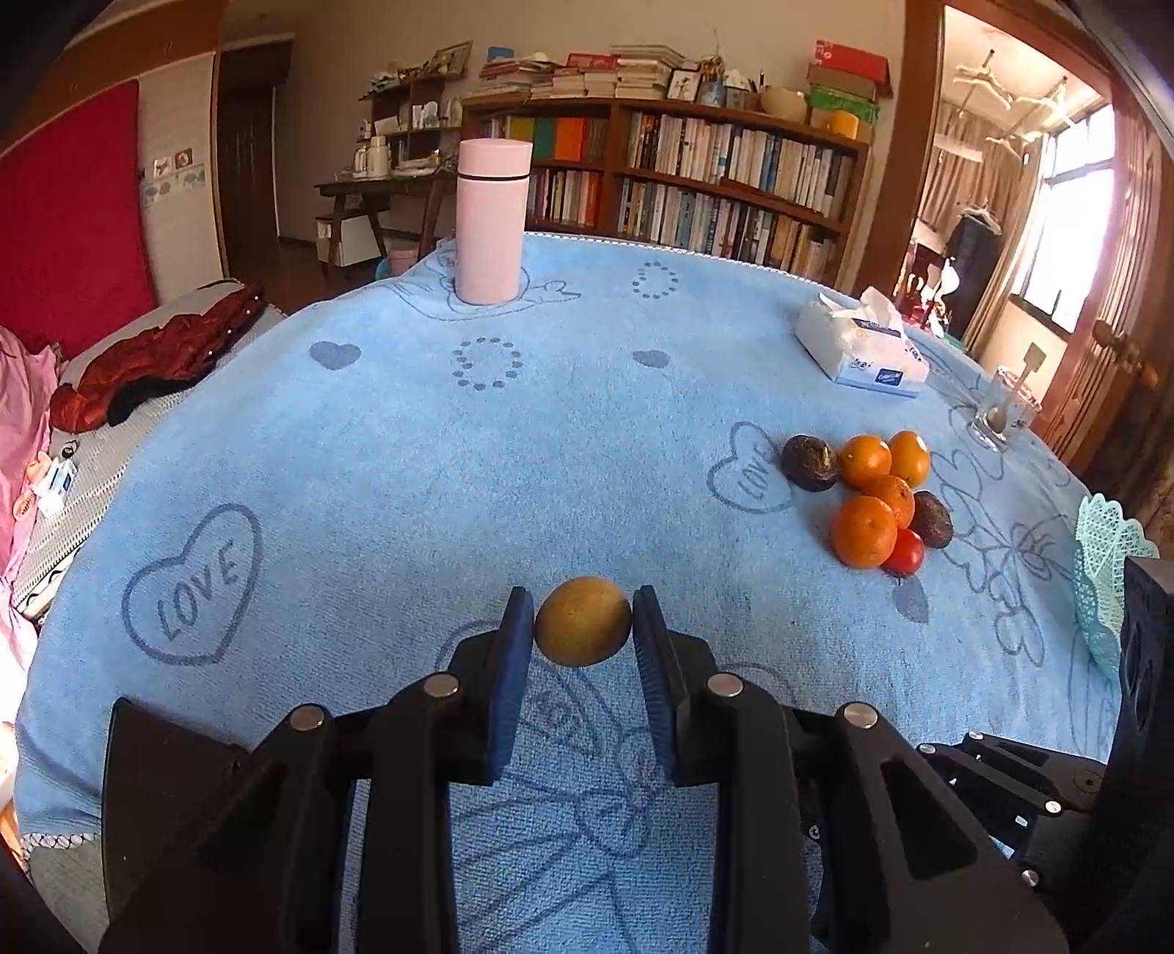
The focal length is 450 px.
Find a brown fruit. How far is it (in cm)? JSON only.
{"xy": [931, 521], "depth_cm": 22.2}
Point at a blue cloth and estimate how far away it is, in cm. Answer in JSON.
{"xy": [344, 505], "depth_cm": 18.5}
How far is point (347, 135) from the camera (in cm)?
224.0
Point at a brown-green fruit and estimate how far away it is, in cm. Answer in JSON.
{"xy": [585, 621], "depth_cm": 11.7}
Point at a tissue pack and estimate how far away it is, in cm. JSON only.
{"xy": [862, 346], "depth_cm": 33.9}
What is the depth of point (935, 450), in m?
0.303
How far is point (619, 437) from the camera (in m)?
0.268
